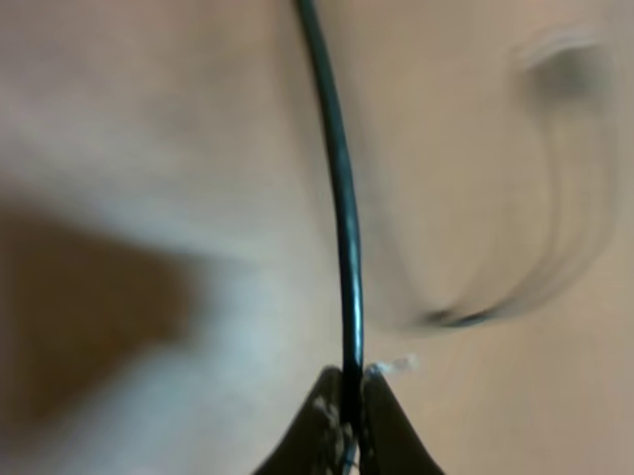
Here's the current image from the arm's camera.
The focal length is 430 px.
point 184,44 depth (cm): 11
point 428,149 camera distance (cm): 18
point 126,318/point 472,244 closer to camera: point 126,318
point 522,29 to point 140,137 depth separation (cm): 11
estimated depth of point 394,283 (cm): 17
